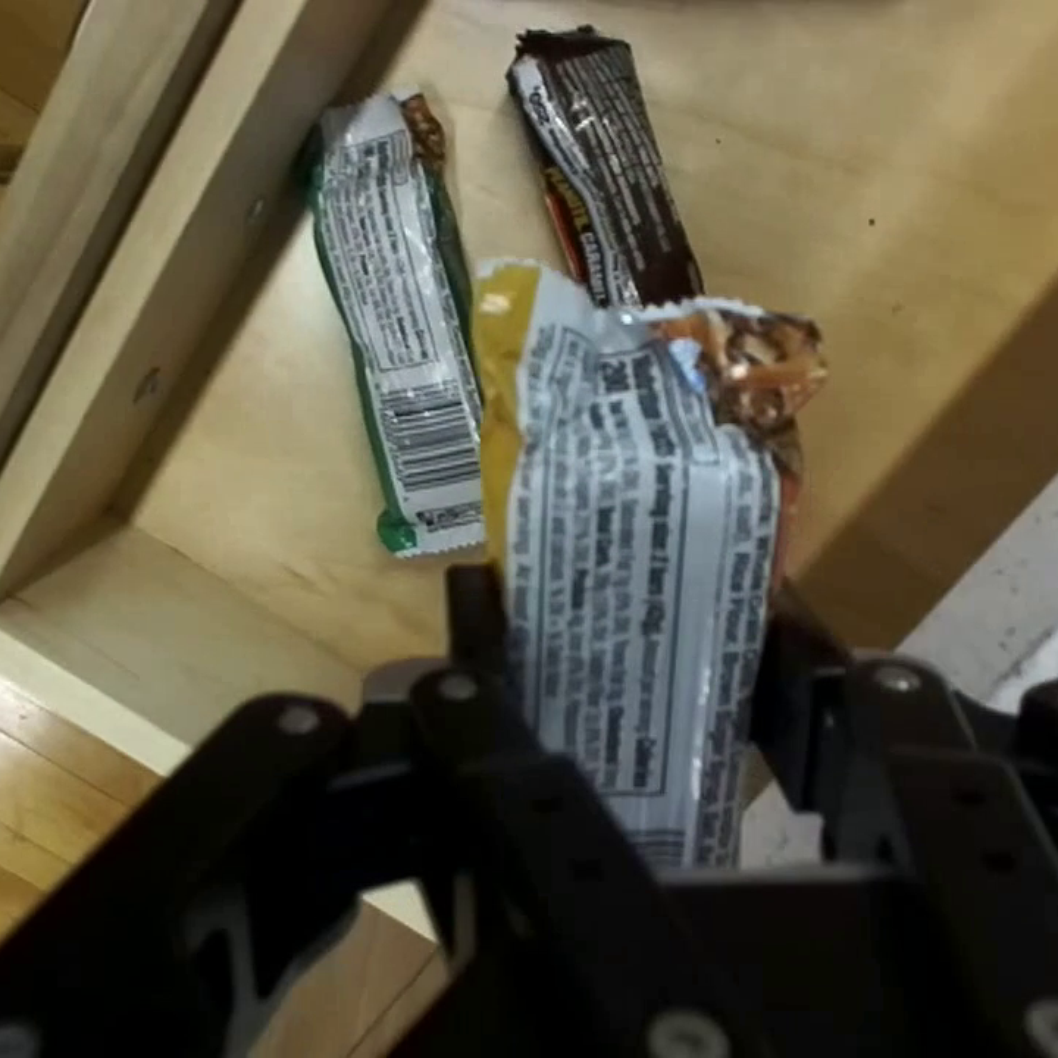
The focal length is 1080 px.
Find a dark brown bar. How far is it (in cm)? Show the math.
Location: (609, 163)
Edges: (542, 186), (658, 150)
Size in the image = √((658 − 542)² + (186 − 150)²) = 121 px
Actual size ≈ 3.4 cm
Depth = focal length × actual size ÷ size in the image = 1080 × 3.4 ÷ 121 = 30.3 cm
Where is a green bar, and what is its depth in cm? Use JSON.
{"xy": [401, 322], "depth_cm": 31.3}
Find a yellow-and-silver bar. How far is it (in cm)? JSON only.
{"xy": [645, 498], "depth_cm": 14.3}
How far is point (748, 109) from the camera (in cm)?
30.8
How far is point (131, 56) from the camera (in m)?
0.22
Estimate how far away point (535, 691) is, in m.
0.15
